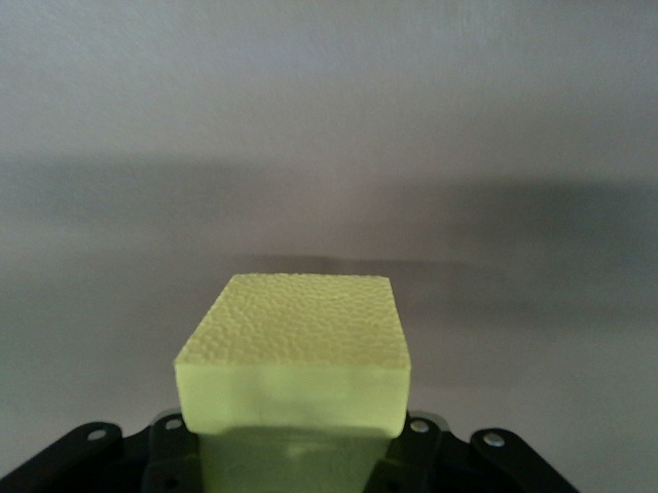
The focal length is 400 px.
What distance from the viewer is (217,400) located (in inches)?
3.93

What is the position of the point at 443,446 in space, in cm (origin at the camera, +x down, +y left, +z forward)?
(5.6, -3.2, 11.3)

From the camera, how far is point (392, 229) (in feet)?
0.658

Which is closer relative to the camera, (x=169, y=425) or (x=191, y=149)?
(x=169, y=425)

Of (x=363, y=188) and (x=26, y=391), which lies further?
(x=26, y=391)

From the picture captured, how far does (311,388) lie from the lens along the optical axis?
0.098m

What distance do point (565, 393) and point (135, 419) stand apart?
26.3cm

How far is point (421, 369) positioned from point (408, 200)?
101 millimetres

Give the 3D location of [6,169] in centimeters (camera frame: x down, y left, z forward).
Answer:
(-3.9, 15.8, 19.1)

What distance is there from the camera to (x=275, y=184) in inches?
7.59

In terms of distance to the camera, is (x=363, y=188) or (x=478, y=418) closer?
(x=363, y=188)

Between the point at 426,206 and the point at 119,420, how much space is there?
0.739 feet

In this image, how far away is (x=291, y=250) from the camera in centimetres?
20.5

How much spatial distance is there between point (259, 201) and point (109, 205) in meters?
0.075

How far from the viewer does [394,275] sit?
21.0cm

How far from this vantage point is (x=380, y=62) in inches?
6.84

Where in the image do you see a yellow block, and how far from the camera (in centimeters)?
(298, 359), 9.7 centimeters

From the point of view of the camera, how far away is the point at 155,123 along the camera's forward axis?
183mm
